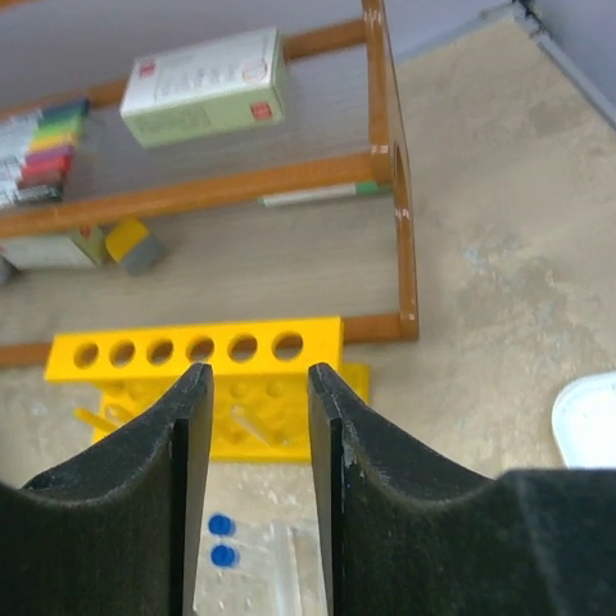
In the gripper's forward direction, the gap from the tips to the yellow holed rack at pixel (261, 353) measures 5.1 inches.
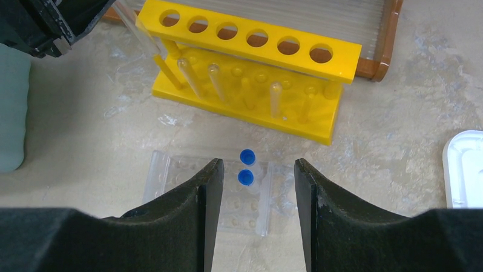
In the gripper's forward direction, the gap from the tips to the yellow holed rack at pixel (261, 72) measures 7.4 inches.
